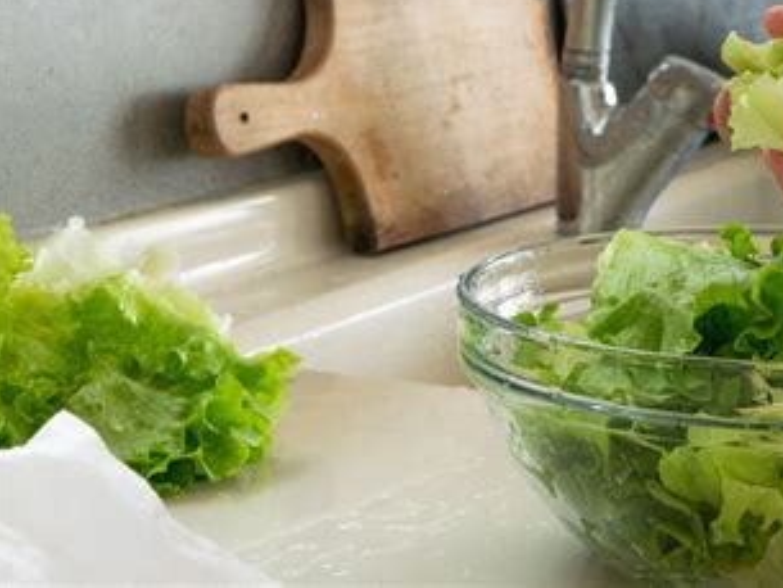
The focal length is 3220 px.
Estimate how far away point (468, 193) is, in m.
1.882
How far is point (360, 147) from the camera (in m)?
1.788
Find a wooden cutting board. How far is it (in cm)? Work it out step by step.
Location: (409, 86)
Edges: (201, 152), (548, 34)
Apparent span = sqrt((548 - 201)^2 + (152 - 34)^2) = 367 px
Actual span ≈ 20.9 cm
Depth = focal length * actual span / apparent span = 3220 * 20.9 / 367 = 183.4 cm
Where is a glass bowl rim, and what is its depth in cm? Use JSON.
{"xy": [776, 365], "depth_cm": 120.9}
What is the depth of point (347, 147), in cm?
177.5
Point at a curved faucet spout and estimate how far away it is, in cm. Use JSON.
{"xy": [673, 88], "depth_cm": 187.6}
